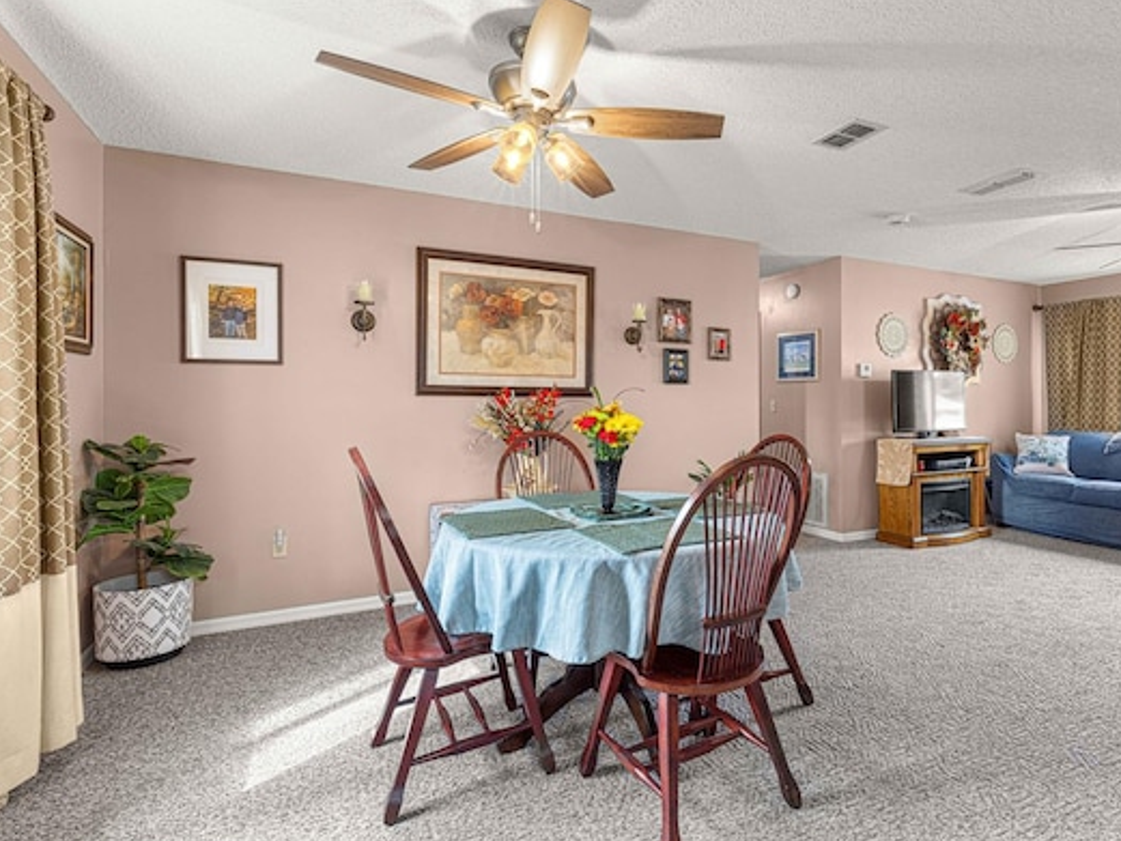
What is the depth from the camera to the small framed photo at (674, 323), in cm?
462.9
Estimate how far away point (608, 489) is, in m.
2.32
